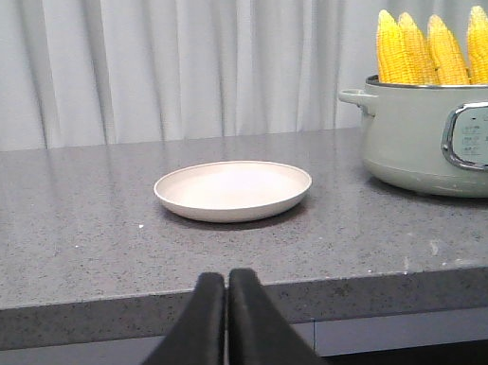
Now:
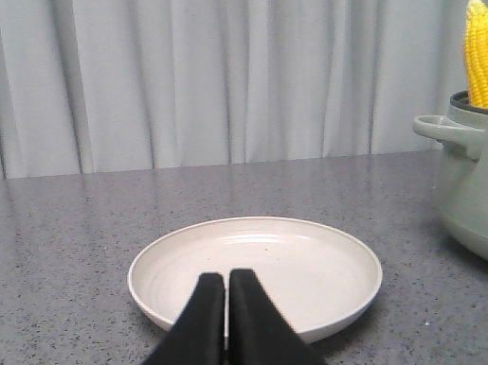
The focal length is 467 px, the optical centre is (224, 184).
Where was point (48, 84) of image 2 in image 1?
[82, 74]
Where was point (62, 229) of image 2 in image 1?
[100, 176]
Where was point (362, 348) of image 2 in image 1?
[294, 221]
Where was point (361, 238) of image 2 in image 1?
[310, 176]
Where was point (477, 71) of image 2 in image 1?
[382, 59]
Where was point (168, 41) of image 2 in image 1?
[174, 40]
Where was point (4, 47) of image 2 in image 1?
[49, 46]
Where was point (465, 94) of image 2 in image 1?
[377, 75]
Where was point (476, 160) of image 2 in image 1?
[374, 115]
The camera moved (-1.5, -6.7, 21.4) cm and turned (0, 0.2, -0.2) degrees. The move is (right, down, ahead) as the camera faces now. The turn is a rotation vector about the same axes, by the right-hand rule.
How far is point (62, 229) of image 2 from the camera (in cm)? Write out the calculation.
Same point in image 1: (100, 176)
Lens distortion: small
Without the rotation = (100, 176) rotated by (0, -0.2, 0.2) degrees = (98, 176)
Shift in y = 176 - 229 = -53 px
Pixels from centre = 176 - 184 = -8 px
Depth = (focal length × move down - pixels from centre × move ahead) / shift = (467 × (-6.7) - (-8) × 21.4) / (-53) = (-3128.9 - (-171.2)) / (-53) = -2957.7 / (-53) = 55.8 cm
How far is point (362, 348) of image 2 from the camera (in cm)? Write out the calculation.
Same point in image 1: (294, 221)
Lens distortion: small
Without the rotation = (294, 221) rotated by (0, -0.2, 0.2) degrees = (292, 221)
Shift in y = 221 - 348 = -127 px
Pixels from centre = 221 - 184 = 37 px
Depth = (focal length × move down - pixels from centre × move ahead) / shift = (467 × (-6.7) - 37 × 21.4) / (-127) = (-3128.9 - 791.8) / (-127) = -3920.7 / (-127) = 30.9 cm
